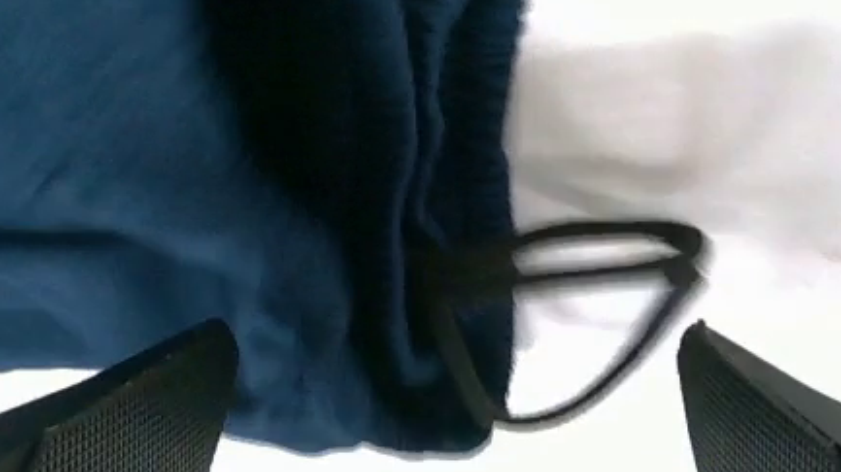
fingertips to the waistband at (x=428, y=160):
2 in
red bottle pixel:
No red bottle in this image
